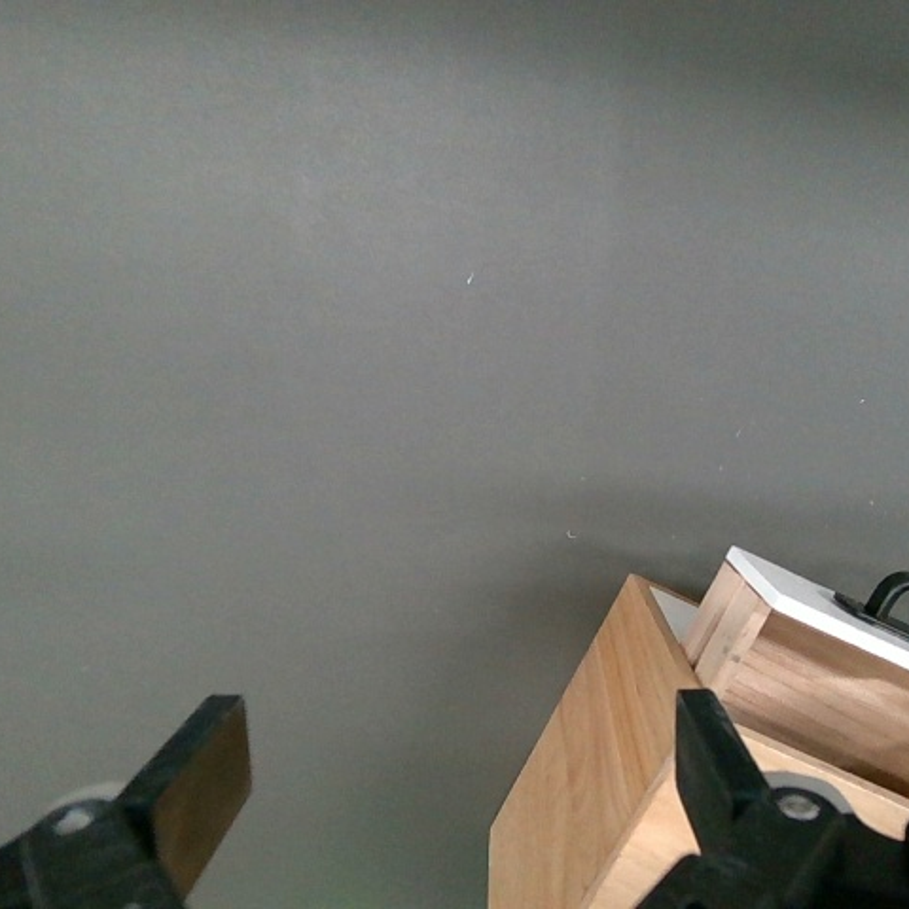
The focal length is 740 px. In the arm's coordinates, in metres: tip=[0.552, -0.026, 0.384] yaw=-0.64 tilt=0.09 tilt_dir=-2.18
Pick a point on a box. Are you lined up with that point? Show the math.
Box: at (591, 805)
Spot straight below the gripper: (496, 453)
Offset right in the picture ≈ 0.055 m
Offset up in the picture ≈ -0.195 m
Picture right, in the arm's axes = (cos(yaw), sin(yaw)) = (cos(-0.64), sin(-0.64)) = (0.802, -0.597)
Picture up, in the arm's axes = (-sin(yaw), cos(yaw)) = (0.597, 0.802)
Move = offset right * picture right + offset up * picture up = 0.055 * (0.802, -0.597) + (-0.195) * (0.597, 0.802) = (-0.072, -0.189) m
New position = tip + move = (0.552, -0.026) + (-0.072, -0.189) = (0.480, -0.215) m
Length of the move = sqrt((-0.072)^2 + (-0.189)^2) = 0.202 m
Lined up (within 0.02 m)? 0.202 >= 0.02, so no
